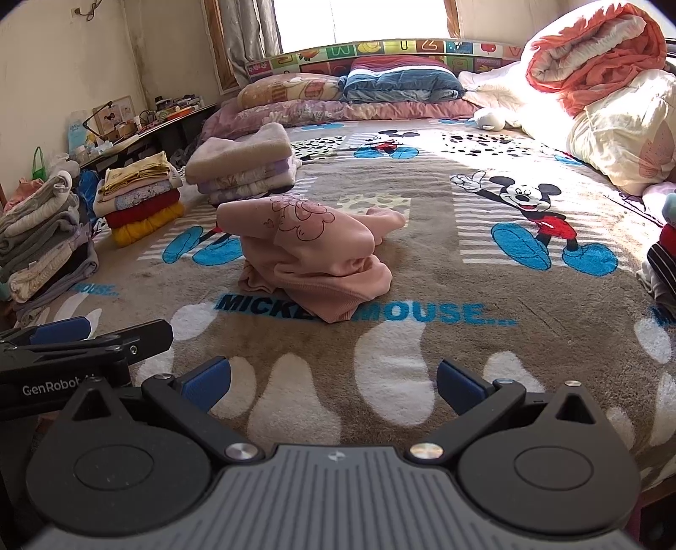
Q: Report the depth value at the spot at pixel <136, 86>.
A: 1.701 m.
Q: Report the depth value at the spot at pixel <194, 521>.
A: 0.035 m.
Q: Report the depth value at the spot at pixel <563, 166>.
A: 0.623 m.
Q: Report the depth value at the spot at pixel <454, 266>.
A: 0.386 m.
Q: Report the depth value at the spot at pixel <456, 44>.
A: 1.267 m.
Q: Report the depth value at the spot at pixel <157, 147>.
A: 2.063 m.
